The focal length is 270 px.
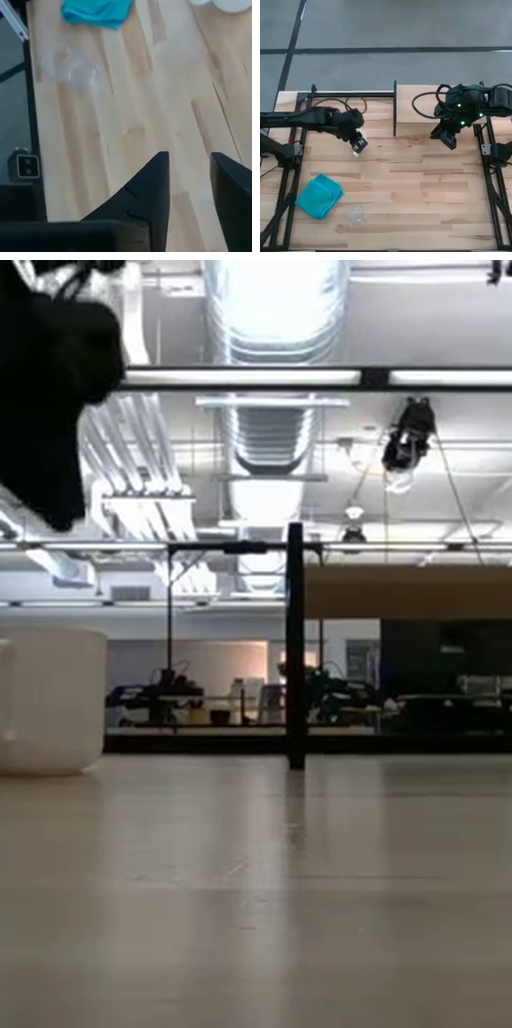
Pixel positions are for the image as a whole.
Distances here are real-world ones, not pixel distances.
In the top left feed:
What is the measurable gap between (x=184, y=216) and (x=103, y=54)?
340mm

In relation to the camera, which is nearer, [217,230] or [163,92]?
[217,230]

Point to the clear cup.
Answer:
(73, 68)

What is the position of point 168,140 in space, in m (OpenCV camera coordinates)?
(0.071, 0.024, 0.433)

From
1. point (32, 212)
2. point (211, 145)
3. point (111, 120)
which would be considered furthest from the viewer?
point (32, 212)

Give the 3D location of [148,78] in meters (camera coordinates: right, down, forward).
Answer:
(0.041, -0.085, 0.478)

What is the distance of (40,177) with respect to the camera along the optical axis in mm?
541

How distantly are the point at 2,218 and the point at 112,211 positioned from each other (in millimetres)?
544

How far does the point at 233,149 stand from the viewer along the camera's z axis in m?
0.378

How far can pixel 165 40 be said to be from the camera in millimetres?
476

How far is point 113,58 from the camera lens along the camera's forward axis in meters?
0.526

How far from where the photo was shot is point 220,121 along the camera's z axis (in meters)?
0.396

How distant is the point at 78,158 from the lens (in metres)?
0.519

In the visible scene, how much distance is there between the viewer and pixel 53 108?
22.72 inches

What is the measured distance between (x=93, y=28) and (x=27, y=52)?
182 mm

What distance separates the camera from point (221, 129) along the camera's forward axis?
39.3 centimetres

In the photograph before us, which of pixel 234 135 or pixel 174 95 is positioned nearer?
pixel 234 135

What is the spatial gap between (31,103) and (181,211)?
1.291 ft
